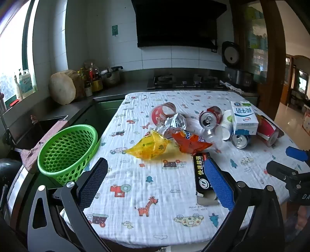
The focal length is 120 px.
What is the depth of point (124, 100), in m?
0.68
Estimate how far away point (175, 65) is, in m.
1.23
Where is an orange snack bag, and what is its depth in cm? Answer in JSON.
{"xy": [191, 142], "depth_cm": 24.1}
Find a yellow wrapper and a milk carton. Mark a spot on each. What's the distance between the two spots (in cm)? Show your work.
Yellow wrapper: pixel (149, 148), depth ≈ 27.1 cm
Milk carton: pixel (244, 118), depth ≈ 23.5 cm
Offset across the image ≈ 24.1 cm
Depth offset = 27.1 - 23.5 = 3.6 cm
Total distance = sqrt(offset across the image^2 + depth offset^2) = sqrt(24.1^2 + 3.6^2) = 24.4 cm
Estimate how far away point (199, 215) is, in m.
0.16
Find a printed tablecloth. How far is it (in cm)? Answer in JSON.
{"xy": [155, 180], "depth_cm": 23.9}
